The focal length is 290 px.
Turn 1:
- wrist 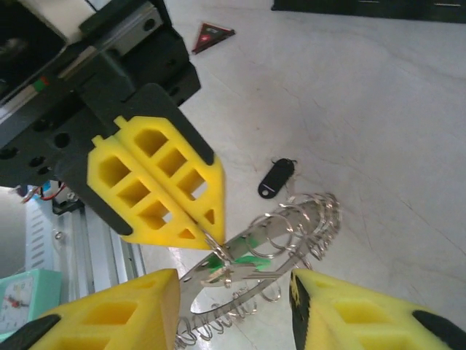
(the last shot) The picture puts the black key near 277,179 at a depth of 29.5 cm.
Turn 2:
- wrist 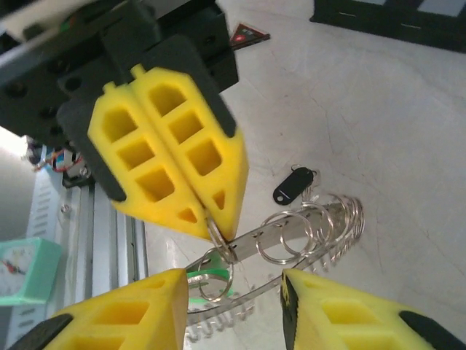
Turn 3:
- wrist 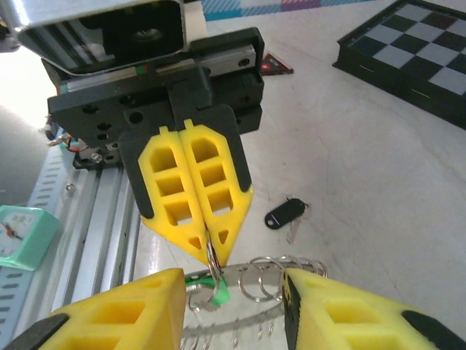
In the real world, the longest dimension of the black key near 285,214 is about 4.9 cm.
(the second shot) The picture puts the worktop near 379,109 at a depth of 31.9 cm.
